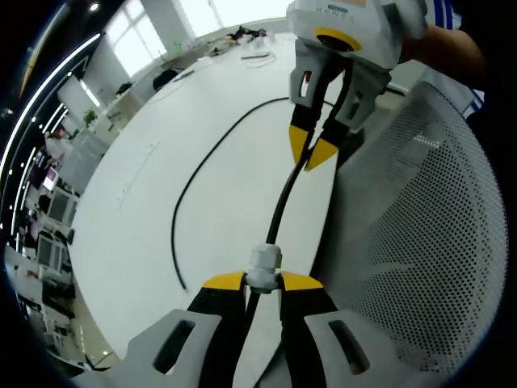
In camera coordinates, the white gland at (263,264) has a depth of 4.0 in.
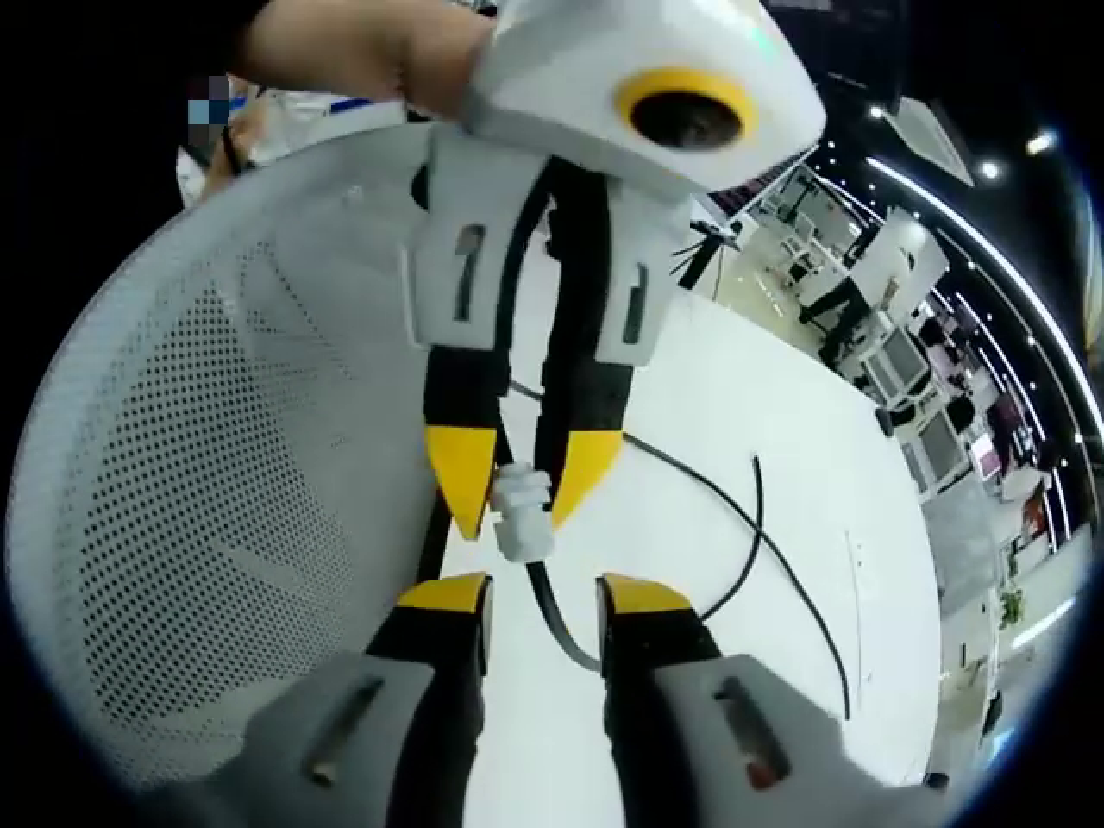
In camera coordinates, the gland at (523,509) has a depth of 4.2 in.
